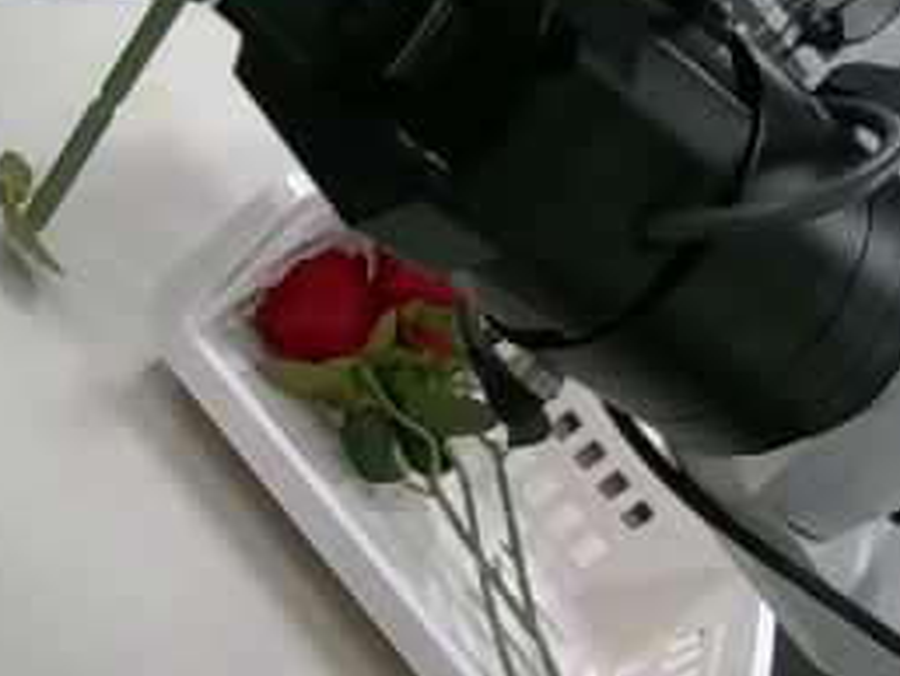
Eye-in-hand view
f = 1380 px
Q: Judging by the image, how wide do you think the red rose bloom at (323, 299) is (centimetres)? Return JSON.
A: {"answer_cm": 7.0}
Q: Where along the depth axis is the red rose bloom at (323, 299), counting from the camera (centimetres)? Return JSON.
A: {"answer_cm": 76.7}
